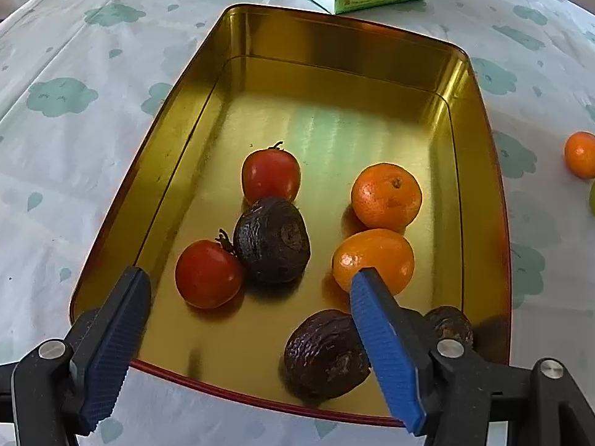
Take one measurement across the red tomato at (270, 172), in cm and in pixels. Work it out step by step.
Physical span: about 3.0 cm
Edge pixels: (241, 174), (300, 171)
Span in the image = sqrt((300 - 241)^2 + (174 - 171)^2) = 59 px
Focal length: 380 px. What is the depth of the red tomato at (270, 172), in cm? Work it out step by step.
Depth = focal length * physical span / span in the image = 380 * 3.0 / 59 = 19.3 cm
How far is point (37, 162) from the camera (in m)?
0.232
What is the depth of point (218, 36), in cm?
24.2
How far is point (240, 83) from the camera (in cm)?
27.2
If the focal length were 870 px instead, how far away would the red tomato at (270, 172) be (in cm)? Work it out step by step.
Depth = focal length * physical span / span in the image = 870 * 3.0 / 59 = 44.2 cm
